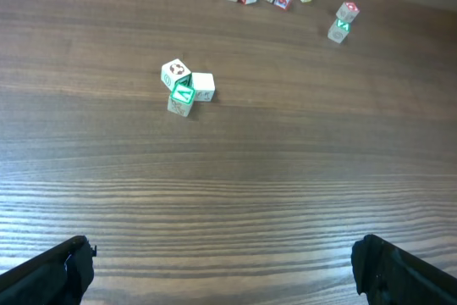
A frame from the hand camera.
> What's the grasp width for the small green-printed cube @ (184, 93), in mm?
31 mm
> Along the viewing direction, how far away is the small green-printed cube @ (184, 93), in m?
0.372 m
